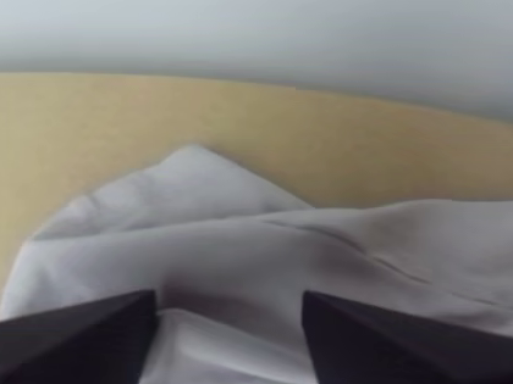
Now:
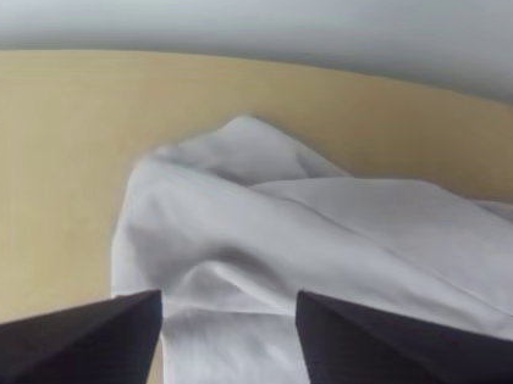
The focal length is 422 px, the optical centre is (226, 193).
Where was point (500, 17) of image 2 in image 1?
[482, 31]
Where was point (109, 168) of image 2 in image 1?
[26, 213]
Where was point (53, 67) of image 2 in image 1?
out of view
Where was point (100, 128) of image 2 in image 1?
[20, 164]
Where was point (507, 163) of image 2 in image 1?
[504, 189]
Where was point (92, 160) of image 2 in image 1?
[7, 202]
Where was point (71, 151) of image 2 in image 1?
out of view
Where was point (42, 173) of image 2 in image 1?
out of view
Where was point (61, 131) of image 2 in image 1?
out of view
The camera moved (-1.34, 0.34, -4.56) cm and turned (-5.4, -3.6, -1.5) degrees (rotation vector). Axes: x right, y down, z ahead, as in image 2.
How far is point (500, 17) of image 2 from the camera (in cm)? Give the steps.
Match in image 1: (482, 31)
Lens distortion: too large to triangulate
Estimated depth ≈ 36.1 cm
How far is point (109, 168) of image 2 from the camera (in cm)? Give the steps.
Match in image 1: (26, 213)
Lens distortion: too large to triangulate
Estimated depth ≈ 21.9 cm
